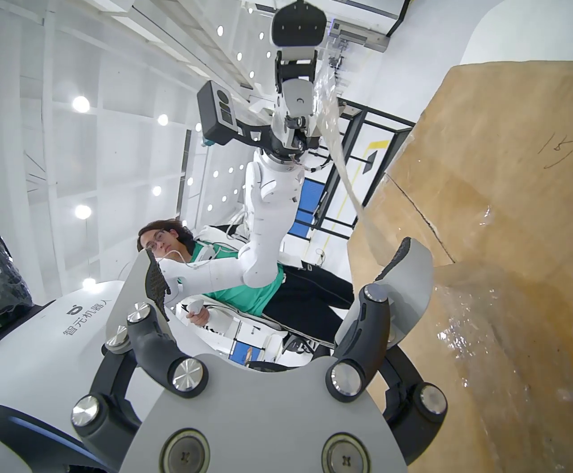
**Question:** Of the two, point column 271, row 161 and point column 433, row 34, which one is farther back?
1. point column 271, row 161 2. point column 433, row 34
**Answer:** 2

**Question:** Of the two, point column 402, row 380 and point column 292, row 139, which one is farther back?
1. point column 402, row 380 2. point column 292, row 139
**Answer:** 2

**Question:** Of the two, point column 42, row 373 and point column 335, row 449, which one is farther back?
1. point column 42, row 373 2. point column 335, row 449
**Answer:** 1

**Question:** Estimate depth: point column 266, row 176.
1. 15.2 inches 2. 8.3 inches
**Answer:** 1

